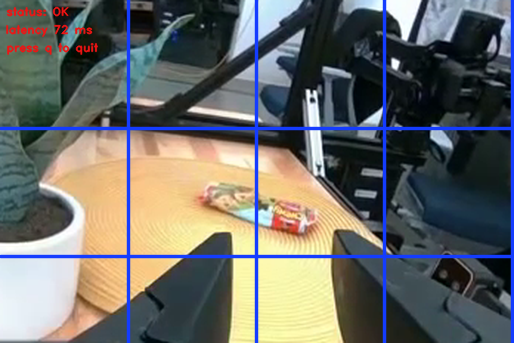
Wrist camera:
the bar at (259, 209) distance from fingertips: 42.8 cm
